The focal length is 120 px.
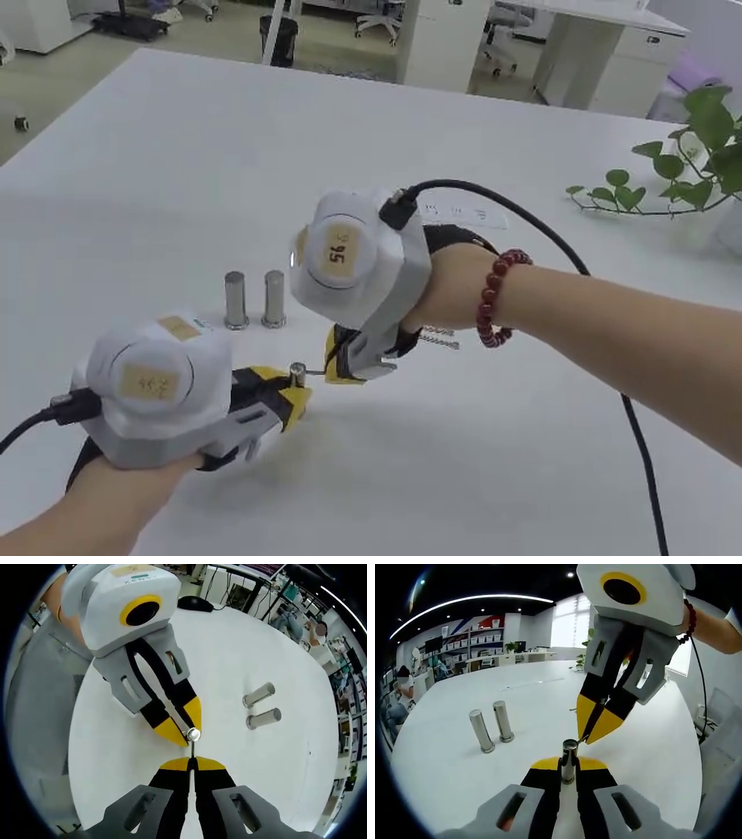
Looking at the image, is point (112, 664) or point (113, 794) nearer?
point (112, 664)

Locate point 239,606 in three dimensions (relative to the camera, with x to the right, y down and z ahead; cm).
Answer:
(91.0, -176.2, 151.0)

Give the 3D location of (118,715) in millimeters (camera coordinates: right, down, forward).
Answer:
(-108, 18, 164)

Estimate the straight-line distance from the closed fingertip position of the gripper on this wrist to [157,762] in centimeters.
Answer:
6.0

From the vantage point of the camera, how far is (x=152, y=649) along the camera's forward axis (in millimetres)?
102

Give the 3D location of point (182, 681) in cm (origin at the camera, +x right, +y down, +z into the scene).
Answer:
(-0.7, -2.2, 11.9)

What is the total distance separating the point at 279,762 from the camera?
0.177 metres

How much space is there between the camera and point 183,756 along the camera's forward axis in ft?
0.532

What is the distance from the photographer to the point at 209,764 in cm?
9.2

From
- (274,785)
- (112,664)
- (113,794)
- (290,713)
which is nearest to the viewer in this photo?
(112,664)

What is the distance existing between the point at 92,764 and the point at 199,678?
0.235 m

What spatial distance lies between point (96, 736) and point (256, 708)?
0.286 meters

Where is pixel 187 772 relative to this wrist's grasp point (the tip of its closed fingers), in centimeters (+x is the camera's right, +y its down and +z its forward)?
(-0.5, -1.1, -4.6)

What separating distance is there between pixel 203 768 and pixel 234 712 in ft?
0.434

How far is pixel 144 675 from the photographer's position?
190mm

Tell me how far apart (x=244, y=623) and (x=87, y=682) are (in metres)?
0.443

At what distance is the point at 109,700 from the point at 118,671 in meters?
0.109

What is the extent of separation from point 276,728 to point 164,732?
221mm

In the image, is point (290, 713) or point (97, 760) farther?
point (290, 713)

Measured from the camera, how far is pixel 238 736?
182mm

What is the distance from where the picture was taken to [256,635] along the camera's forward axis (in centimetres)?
28.3

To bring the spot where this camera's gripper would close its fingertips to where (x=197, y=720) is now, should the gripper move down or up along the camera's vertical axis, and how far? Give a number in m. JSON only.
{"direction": "up", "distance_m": 0.045}

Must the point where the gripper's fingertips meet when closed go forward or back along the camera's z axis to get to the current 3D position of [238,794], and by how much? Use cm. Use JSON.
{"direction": "back", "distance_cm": 7.8}

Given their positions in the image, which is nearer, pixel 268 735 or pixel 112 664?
pixel 112 664

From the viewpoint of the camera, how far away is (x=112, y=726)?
158mm

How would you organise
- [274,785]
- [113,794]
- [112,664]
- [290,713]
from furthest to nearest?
[290,713] → [274,785] → [113,794] → [112,664]

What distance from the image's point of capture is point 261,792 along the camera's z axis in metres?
0.154
